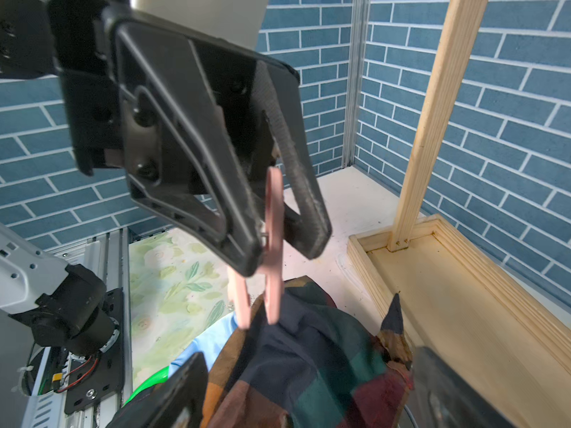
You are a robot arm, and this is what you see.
(1) The spot at pixel (563,372) — depth?
[A] 102.5 centimeters
[B] 32.9 centimeters
[C] 58.1 centimeters
[D] 181.0 centimeters
Solution: [B] 32.9 centimeters
(2) What is the depth value of the spot at pixel (485,275)?
[A] 43.6 centimeters
[B] 129.1 centimeters
[C] 75.0 centimeters
Solution: [A] 43.6 centimeters
(3) Say the depth of the spot at pixel (458,304).
[A] 14.8 centimeters
[B] 71.4 centimeters
[C] 42.3 centimeters
[D] 25.0 centimeters
Solution: [C] 42.3 centimeters
(4) How far away from the viewer does the spot at pixel (95,218) sit?
[A] 62.1 centimeters
[B] 118.1 centimeters
Solution: [A] 62.1 centimeters
(5) quick q: the spot at pixel (44,413) under 70 centimeters from the cam?
[A] Yes
[B] No
Solution: [A] Yes
(6) Give me the range from the camera to the spot at pixel (52,405).
[A] 21.3 centimeters
[B] 37.7 centimeters
[C] 12.1 centimeters
[D] 6.9 centimeters
Solution: [B] 37.7 centimeters
